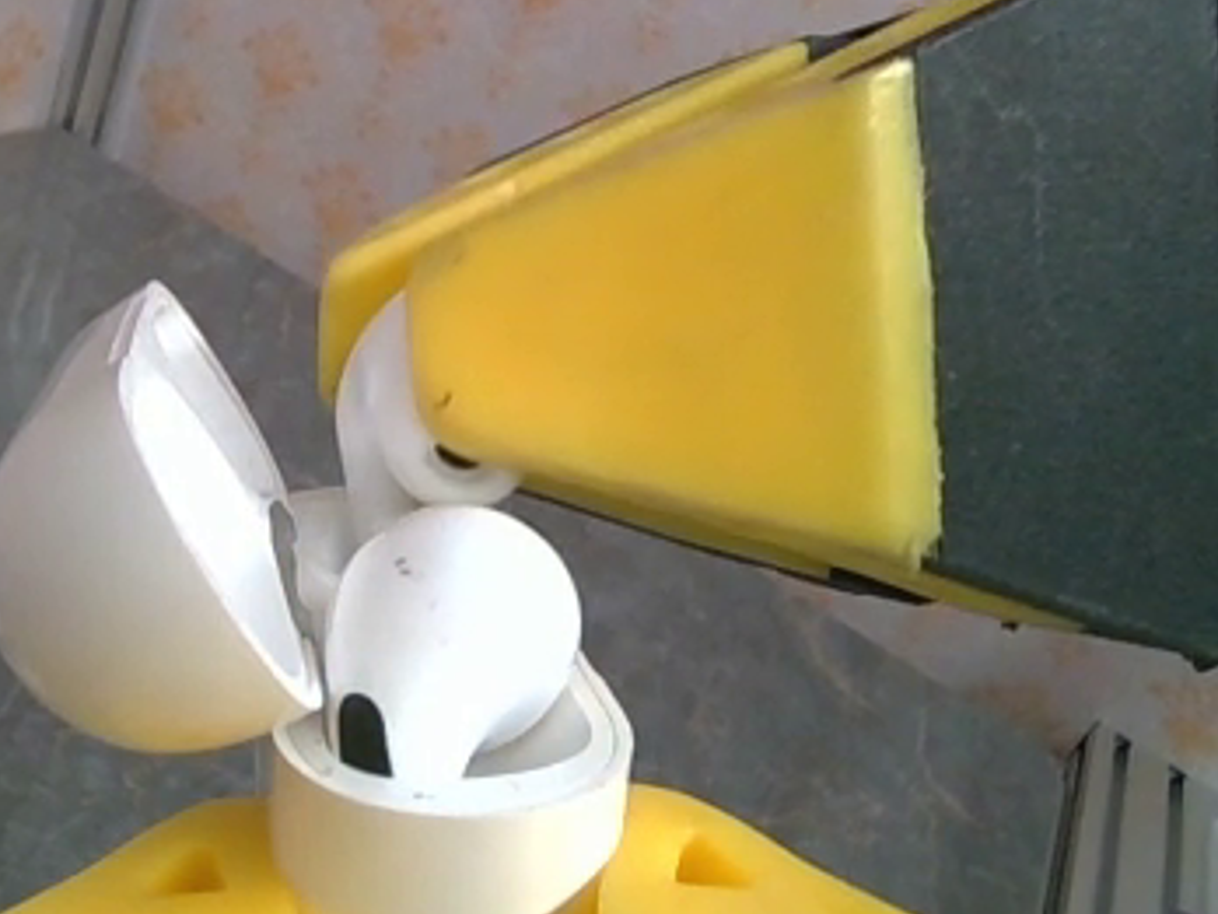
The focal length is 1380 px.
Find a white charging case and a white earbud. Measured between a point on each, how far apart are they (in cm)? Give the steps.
White charging case: pixel (425, 898), depth ≈ 7.2 cm
White earbud: pixel (442, 646), depth ≈ 7.6 cm
Difference across the image ≈ 1.2 cm
Depth difference = 7.6 - 7.2 = 0.4 cm
Straight-line distance = √(difference across the image² + depth difference²) = √(1.2² + 0.4²) = 1.3 cm
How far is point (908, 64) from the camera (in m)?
0.094
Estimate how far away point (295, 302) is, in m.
0.810
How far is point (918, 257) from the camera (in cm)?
9.5
